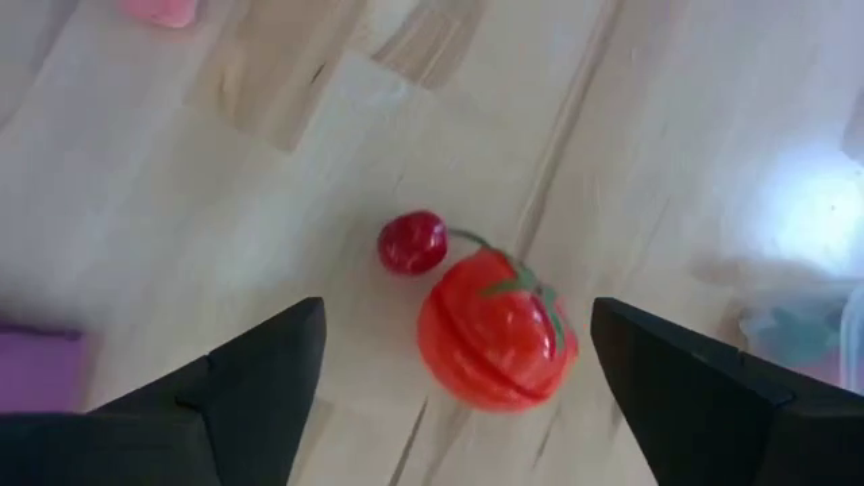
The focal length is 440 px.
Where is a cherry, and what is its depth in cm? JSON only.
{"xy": [412, 238], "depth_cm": 16.4}
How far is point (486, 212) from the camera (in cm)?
18.6
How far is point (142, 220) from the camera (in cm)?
15.7
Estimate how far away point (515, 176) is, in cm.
18.9
